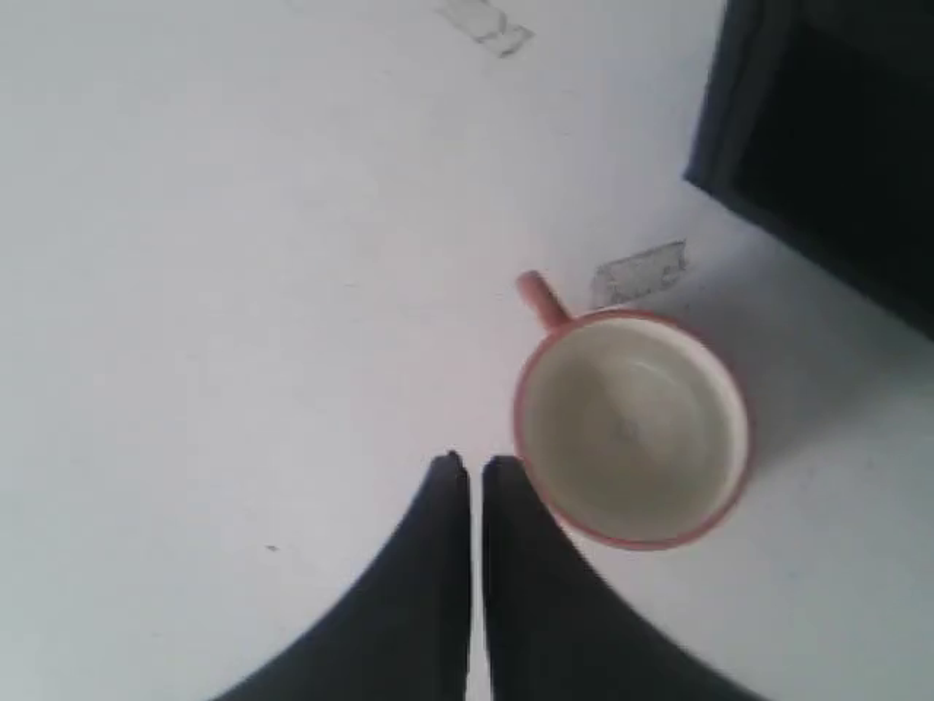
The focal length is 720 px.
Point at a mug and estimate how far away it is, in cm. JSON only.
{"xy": [634, 437], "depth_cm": 31.4}
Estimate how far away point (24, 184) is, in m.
0.446
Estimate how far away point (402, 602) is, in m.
0.075
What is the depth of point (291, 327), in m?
0.387
